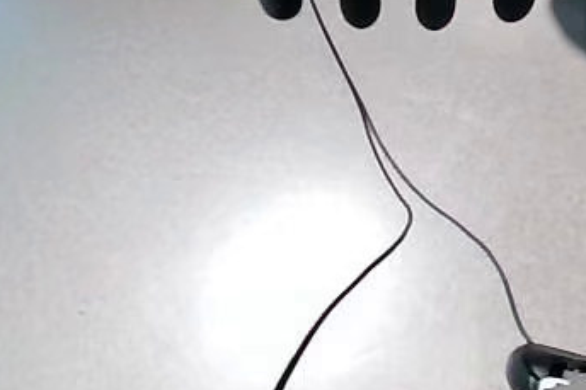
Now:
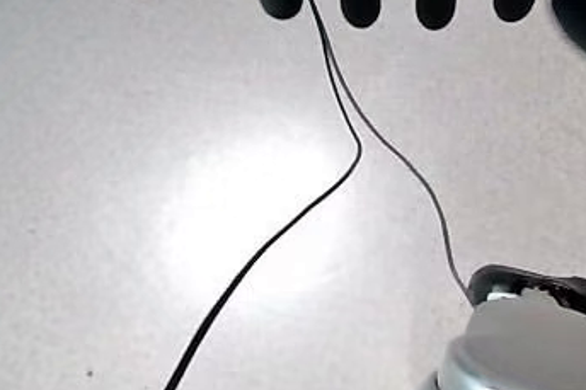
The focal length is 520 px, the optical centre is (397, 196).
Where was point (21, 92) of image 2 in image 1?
[77, 178]
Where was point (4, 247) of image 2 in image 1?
[55, 328]
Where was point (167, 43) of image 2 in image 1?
[212, 127]
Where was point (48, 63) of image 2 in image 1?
[103, 150]
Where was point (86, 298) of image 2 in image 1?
[130, 380]
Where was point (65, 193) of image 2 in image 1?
[114, 274]
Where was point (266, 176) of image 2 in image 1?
[304, 253]
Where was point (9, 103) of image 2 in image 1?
[66, 188]
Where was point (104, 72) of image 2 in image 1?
[153, 157]
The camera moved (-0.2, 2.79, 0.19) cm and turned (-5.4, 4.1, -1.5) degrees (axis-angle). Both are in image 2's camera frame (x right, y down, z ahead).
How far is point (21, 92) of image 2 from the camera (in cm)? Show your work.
Match in image 1: (77, 178)
Lens distortion: too large to triangulate
Estimated depth: about 63.1 cm
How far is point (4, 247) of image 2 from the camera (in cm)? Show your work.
Match in image 1: (55, 328)
Lens distortion: too large to triangulate
Estimated depth: about 59.6 cm
